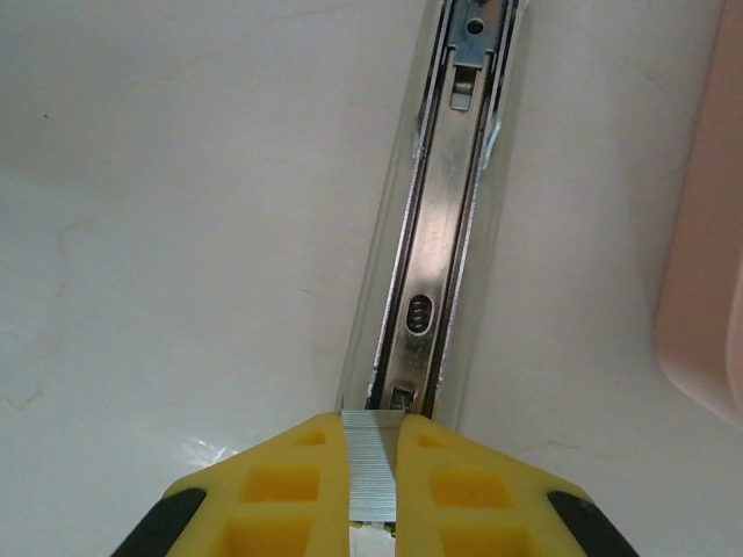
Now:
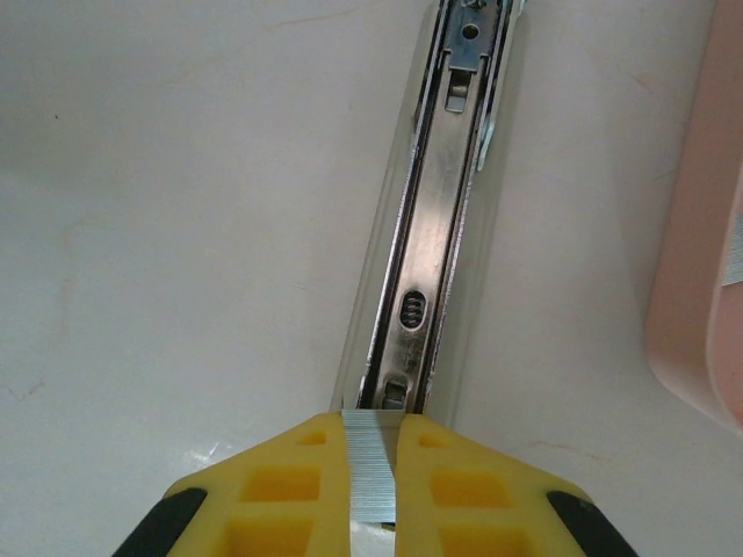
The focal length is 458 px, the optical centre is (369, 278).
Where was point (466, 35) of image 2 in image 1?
[470, 30]
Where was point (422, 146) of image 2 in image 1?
[426, 146]
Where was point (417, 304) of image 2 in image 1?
[423, 308]
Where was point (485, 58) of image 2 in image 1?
[491, 54]
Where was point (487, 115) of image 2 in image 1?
[493, 113]
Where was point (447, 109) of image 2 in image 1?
[452, 107]
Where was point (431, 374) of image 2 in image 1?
[439, 380]
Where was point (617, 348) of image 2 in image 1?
[624, 349]
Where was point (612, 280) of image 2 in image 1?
[619, 279]
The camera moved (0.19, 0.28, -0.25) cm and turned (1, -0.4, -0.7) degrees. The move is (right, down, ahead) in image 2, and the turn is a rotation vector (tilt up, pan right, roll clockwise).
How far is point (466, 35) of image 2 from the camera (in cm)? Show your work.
Same point in image 1: (470, 30)
Lens distortion: small
Corrected for the turn = (470, 30) rotated by (-1, 0.4, 0.7) degrees = (475, 41)
Parallax in x = 475 - 466 = 9 px, too small to triangulate
Depth by eye ≈ 11.5 cm
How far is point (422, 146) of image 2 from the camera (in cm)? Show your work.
Same point in image 1: (426, 146)
Lens distortion: small
Corrected for the turn = (426, 146) rotated by (-1, 0.4, 0.7) degrees = (431, 155)
Parallax in x = 431 - 422 = 9 px, too small to triangulate
Depth by eye ≈ 11.1 cm
